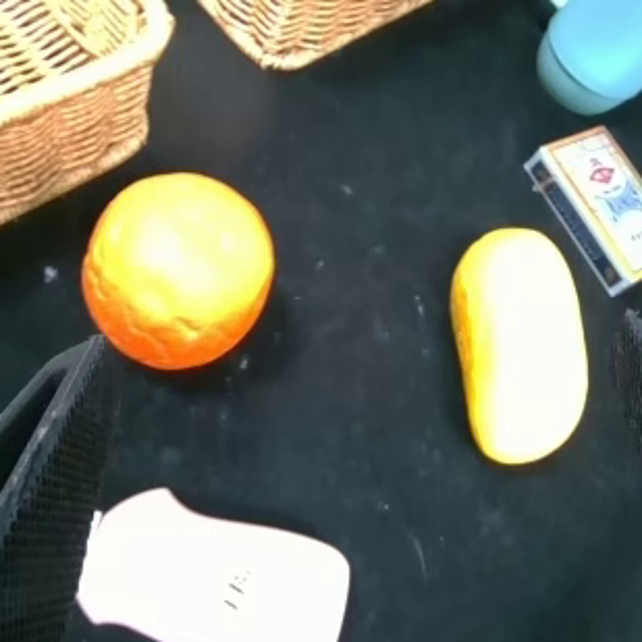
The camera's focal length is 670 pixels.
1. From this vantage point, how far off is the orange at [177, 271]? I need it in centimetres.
23.5 cm
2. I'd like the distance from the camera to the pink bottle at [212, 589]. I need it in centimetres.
23.5 cm
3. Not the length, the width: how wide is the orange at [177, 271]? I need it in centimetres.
6.7 cm
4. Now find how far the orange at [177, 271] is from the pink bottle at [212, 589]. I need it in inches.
4.4 in
